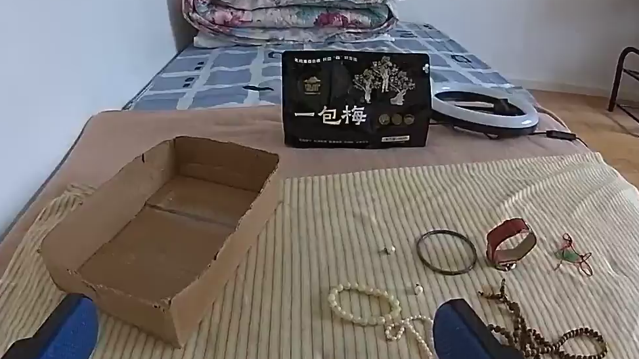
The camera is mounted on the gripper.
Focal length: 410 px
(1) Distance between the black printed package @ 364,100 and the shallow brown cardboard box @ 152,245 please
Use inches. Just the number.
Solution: 15.0
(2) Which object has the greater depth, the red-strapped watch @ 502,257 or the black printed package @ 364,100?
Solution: black printed package
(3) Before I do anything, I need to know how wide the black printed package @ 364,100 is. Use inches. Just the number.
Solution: 6.0
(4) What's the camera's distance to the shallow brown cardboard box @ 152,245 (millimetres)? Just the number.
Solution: 447
